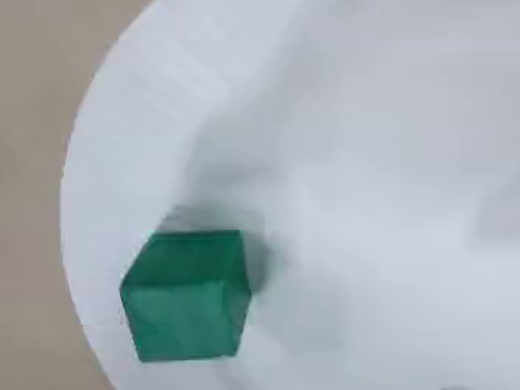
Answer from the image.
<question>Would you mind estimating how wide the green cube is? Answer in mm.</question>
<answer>28 mm.</answer>
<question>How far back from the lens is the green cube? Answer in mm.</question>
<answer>95 mm.</answer>
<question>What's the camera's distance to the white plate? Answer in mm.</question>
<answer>89 mm.</answer>
